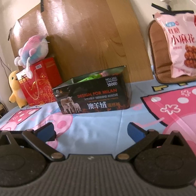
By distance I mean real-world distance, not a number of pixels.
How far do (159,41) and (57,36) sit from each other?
1.453ft

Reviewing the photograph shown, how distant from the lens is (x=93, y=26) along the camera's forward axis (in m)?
0.385

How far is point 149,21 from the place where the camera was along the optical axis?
333 mm

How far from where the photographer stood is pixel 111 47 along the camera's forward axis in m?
0.416

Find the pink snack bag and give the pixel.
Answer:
[183, 43]

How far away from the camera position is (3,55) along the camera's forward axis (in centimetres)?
58.3

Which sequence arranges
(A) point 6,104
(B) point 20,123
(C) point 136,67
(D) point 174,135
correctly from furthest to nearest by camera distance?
(A) point 6,104 > (C) point 136,67 > (B) point 20,123 > (D) point 174,135

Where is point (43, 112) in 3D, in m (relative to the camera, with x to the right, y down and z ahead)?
(-0.198, 0.055, 0.373)

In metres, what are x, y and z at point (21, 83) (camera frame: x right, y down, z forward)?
(-0.378, -0.074, 0.468)

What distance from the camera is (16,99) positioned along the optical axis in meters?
0.518

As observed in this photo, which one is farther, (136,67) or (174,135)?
(136,67)

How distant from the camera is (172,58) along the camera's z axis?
30.4cm

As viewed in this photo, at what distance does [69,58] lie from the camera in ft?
1.593

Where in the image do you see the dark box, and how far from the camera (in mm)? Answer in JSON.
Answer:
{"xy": [93, 96], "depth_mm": 261}

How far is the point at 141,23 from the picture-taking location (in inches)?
13.52

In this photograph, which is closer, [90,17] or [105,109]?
[105,109]

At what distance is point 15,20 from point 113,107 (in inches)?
30.56

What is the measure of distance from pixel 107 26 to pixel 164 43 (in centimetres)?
23.2

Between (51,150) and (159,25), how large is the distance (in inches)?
18.89
